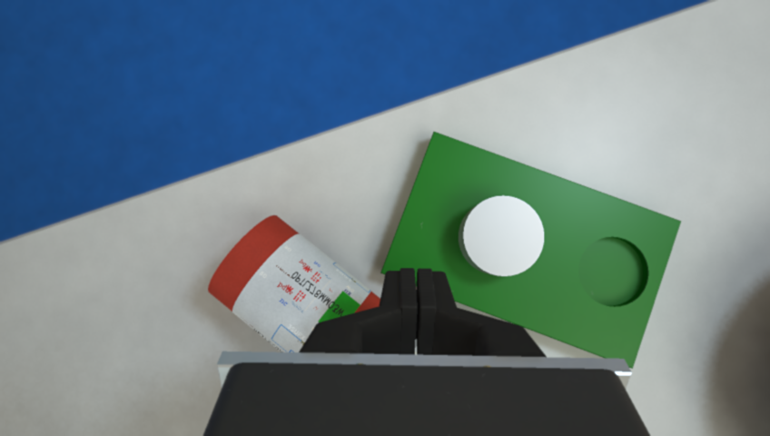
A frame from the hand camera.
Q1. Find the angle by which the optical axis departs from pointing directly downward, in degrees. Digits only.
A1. 5

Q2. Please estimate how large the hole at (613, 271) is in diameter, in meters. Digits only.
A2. 0.035

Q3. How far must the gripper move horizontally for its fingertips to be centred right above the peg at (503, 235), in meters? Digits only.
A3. 0.050

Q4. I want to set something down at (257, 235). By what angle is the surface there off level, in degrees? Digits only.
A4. 34

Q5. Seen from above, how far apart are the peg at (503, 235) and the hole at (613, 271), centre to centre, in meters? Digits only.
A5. 0.061

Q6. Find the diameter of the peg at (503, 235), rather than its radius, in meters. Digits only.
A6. 0.038

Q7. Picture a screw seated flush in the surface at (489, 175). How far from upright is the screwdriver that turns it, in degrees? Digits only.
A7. 0

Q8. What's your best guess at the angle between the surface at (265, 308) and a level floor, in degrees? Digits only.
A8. 20

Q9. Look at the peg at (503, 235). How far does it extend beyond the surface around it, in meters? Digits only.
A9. 0.018

